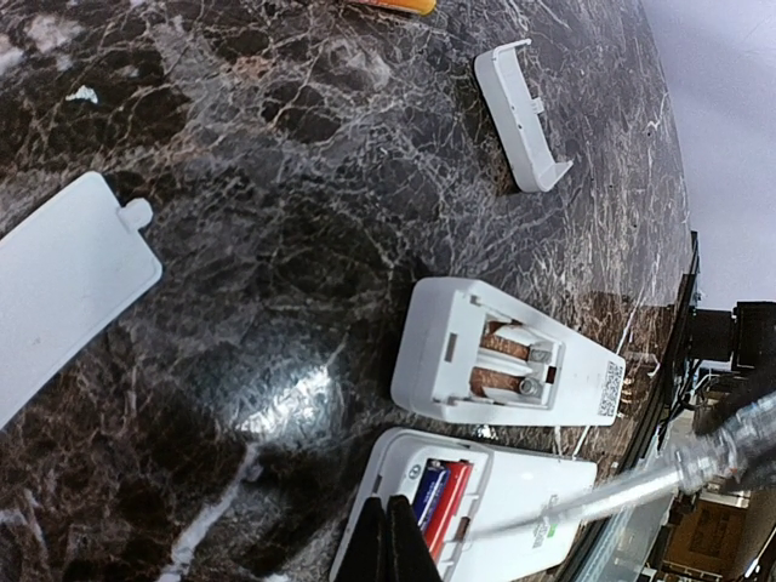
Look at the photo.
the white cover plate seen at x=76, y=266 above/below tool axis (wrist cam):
Up by 6.7 cm
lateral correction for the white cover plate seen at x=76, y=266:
Left by 5.4 cm
